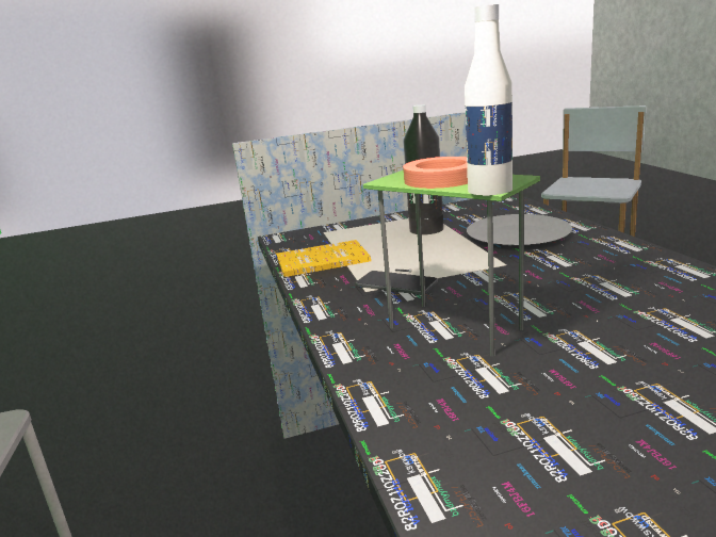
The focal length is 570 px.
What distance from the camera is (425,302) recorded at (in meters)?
1.042

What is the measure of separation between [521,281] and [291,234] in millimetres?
802

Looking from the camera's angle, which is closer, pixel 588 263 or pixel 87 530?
pixel 588 263

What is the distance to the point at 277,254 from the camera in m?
1.372

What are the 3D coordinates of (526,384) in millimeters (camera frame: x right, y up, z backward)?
(231, -157, -779)

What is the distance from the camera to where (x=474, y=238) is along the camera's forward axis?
4.347 feet

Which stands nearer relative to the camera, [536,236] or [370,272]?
[370,272]

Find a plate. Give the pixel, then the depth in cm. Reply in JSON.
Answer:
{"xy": [509, 229], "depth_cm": 139.9}

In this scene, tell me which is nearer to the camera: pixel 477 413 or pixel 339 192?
pixel 477 413

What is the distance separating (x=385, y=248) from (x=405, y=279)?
239mm

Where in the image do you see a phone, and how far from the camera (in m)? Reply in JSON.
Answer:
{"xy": [396, 281], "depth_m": 1.146}

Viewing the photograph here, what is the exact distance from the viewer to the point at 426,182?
0.826 metres

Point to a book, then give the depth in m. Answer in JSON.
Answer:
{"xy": [322, 258], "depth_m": 1.311}

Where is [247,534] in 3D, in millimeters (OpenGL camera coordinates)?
(-314, -757, -1639)

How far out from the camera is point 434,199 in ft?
4.632

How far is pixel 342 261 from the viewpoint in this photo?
128.0 centimetres

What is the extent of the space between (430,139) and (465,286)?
1.390 ft

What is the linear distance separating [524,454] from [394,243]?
0.805m

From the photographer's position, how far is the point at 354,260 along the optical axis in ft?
4.218

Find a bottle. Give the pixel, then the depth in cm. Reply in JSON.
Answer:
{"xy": [488, 110], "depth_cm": 71.9}

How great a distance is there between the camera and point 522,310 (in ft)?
2.990
